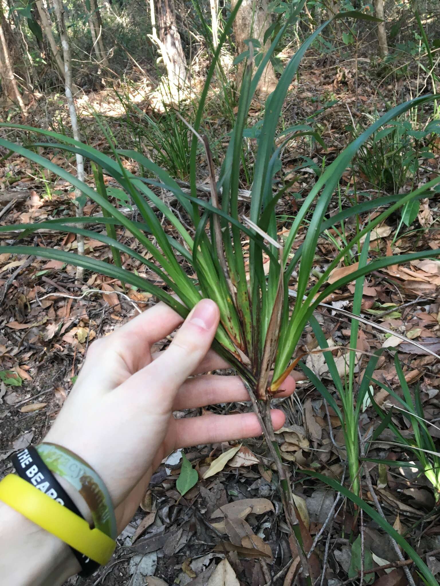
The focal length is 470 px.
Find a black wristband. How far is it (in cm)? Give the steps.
Pixel: (53, 490)
Edges: (23, 449), (95, 571)
Size in pixels = √((95 - 23)² + (571 - 449)²) = 142 px
Physical size ≈ 6.6 cm
Depth = focal length · physical size / size in pixels = 470 · 6.6 / 142 = 21.8 cm
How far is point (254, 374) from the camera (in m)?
0.26
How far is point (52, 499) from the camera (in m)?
0.22
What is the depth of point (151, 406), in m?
0.24
